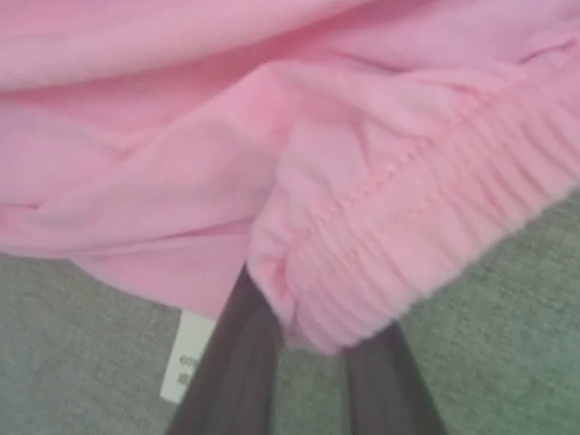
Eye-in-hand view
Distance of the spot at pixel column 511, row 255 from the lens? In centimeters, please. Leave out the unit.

8.9

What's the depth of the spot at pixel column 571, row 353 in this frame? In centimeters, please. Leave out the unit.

8.5

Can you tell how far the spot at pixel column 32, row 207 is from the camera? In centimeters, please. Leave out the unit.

12.8

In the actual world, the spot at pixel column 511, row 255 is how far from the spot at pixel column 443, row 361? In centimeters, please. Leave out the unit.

2.6

